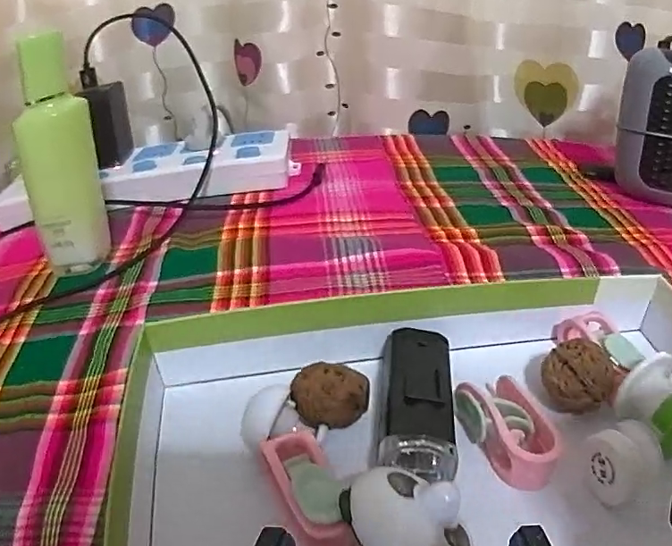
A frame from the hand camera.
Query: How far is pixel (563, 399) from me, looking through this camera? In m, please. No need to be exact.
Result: 0.20 m
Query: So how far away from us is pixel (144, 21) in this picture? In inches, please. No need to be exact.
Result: 20 in
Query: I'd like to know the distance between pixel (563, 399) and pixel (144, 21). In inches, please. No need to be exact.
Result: 20 in
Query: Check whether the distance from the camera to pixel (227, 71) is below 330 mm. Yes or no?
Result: no
